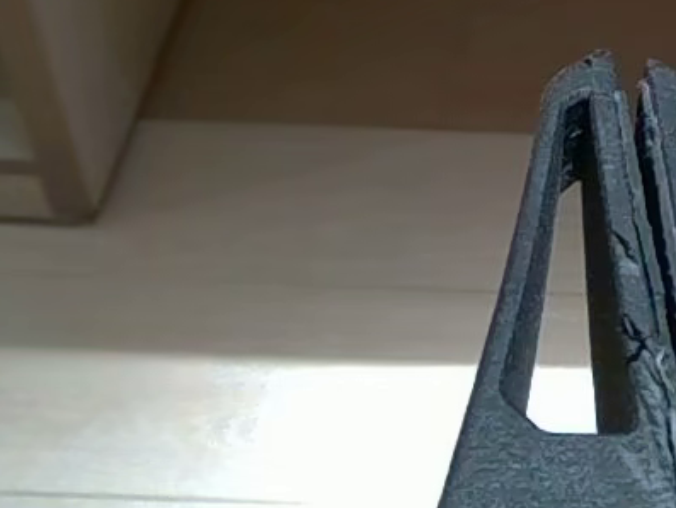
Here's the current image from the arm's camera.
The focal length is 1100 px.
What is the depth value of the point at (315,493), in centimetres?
That's 82.7 centimetres.
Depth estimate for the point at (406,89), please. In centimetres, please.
The depth is 109.1 centimetres.
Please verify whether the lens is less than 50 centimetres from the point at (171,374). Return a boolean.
false
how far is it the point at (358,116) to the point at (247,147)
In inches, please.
About 4.3 inches, straight-line.
